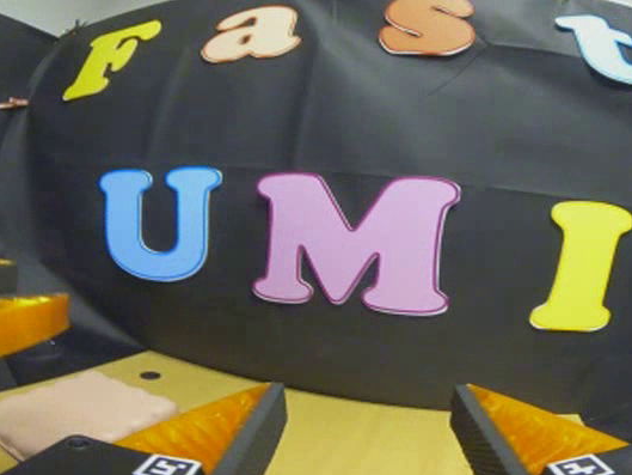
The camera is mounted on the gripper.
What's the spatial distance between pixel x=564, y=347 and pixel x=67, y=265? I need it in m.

About 1.147m.

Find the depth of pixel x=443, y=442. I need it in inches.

Depth: 21.2in.

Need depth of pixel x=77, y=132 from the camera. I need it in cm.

Roughly 68.6cm.

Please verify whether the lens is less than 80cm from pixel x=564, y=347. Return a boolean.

true

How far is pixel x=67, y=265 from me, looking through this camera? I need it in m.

Estimated at 0.757m.

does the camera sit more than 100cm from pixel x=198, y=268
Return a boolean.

false

